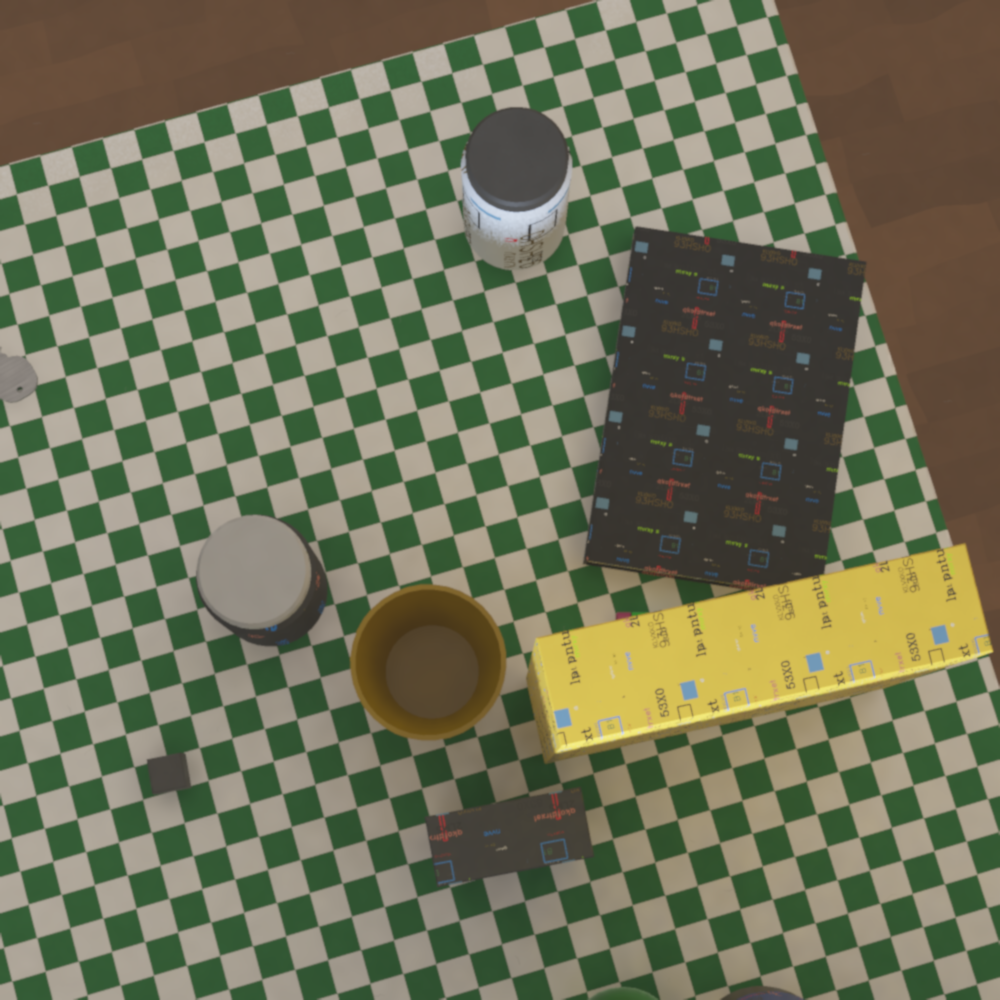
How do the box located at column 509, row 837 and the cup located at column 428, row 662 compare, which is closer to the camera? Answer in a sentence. When the box located at column 509, row 837 and the cup located at column 428, row 662 are compared by distance to the camera, the closer is the box.
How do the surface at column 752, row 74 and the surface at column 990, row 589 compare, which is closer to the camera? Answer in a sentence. When the surface at column 752, row 74 and the surface at column 990, row 589 are compared by distance to the camera, the closer is the surface at column 752, row 74.
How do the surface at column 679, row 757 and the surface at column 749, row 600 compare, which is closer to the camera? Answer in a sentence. When the surface at column 679, row 757 and the surface at column 749, row 600 are compared by distance to the camera, the closer is the surface at column 749, row 600.
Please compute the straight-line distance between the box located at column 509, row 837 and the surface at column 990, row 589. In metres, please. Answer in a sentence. The box located at column 509, row 837 and the surface at column 990, row 589 are 1.12 m apart.
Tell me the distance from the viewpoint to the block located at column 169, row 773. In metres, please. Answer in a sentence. The block located at column 169, row 773 sits 1.24 m from the camera.
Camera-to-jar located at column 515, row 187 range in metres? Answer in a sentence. The camera is separated from the jar located at column 515, row 187 by 1.18 m.
